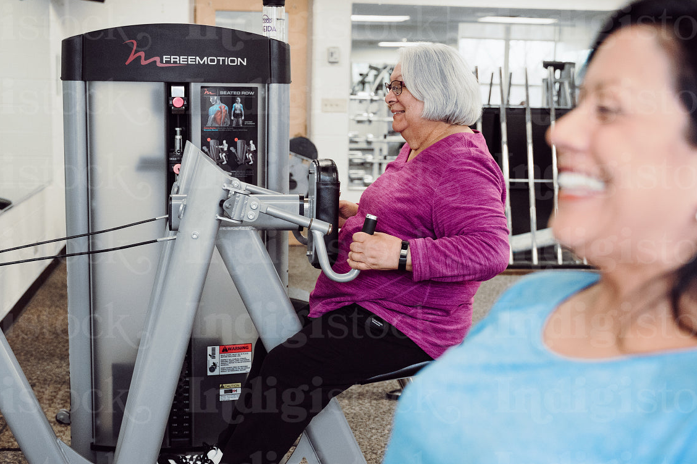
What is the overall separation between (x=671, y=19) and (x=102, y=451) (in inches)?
89.2

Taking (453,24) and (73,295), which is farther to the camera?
(453,24)

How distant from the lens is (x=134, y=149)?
7.51 feet

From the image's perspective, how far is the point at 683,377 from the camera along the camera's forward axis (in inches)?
21.1

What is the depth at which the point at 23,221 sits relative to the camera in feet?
14.8

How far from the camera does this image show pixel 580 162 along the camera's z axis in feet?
1.81

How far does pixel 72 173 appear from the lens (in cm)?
222

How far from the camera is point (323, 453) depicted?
1.86 metres

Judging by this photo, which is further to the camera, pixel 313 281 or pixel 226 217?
pixel 313 281

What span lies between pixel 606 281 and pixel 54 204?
5.74 metres

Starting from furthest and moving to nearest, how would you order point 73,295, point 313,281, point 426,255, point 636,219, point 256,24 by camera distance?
point 256,24 → point 313,281 → point 73,295 → point 426,255 → point 636,219

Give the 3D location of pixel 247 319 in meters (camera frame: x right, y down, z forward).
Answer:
(-0.35, 0.30, 2.45)

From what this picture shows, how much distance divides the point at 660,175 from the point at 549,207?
5480 millimetres

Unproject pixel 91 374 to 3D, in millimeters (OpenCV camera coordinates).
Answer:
(-838, 467, 2325)

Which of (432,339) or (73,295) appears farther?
(73,295)

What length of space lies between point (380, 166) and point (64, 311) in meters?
3.20

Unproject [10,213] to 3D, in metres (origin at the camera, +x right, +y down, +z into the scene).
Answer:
(-1.98, -0.11, 4.16)

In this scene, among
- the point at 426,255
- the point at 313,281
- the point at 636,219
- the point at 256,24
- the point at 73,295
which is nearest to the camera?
the point at 636,219

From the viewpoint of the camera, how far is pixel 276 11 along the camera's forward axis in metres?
2.41

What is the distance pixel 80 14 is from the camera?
597 cm

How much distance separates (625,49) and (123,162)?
197 cm

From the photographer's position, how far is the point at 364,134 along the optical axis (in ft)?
21.2

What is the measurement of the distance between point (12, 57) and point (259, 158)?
9.43ft
